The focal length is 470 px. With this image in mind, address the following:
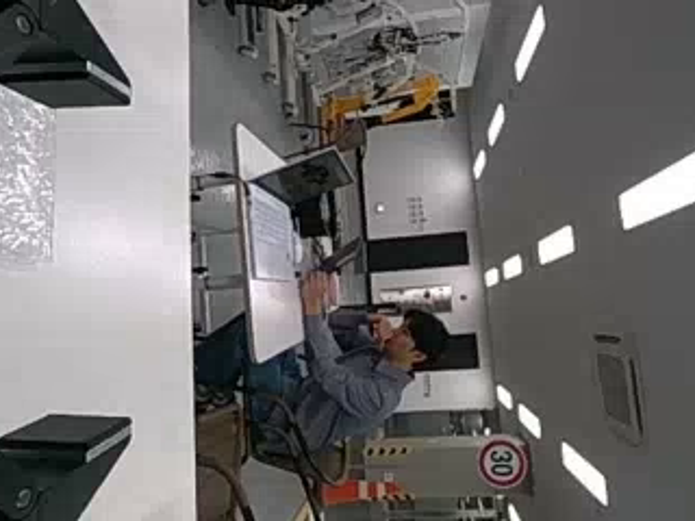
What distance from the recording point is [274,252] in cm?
131.8

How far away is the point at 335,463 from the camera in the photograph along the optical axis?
183.2 cm

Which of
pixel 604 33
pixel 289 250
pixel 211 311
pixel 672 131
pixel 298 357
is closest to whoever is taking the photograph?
pixel 289 250

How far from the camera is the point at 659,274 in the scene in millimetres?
2910

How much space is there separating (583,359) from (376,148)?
4.407 metres

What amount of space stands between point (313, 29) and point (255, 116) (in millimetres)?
1945

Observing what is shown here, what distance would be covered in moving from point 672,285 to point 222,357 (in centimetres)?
260.5

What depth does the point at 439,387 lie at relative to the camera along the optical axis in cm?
718.6

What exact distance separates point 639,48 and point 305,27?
3.199 m

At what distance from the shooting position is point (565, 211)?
4.362 metres

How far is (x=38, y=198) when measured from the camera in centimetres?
32.4

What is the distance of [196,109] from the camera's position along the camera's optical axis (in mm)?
2570

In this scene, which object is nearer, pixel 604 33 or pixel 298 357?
pixel 298 357

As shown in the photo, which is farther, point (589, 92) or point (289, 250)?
point (589, 92)

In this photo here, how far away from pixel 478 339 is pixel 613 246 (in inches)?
151.15

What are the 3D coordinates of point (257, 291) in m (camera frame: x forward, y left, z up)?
(1.162, 0.222, -0.078)

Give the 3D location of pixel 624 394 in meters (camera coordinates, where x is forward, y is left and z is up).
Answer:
(3.409, -2.018, -0.976)

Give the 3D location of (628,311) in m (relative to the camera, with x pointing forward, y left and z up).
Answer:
(3.303, -1.985, -0.362)

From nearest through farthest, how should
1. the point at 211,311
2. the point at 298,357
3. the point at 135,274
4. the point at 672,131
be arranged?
the point at 135,274
the point at 298,357
the point at 211,311
the point at 672,131

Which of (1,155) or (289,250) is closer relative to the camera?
(1,155)

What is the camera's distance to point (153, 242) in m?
0.519

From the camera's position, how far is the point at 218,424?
1.516m

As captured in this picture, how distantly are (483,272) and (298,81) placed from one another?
392.7cm
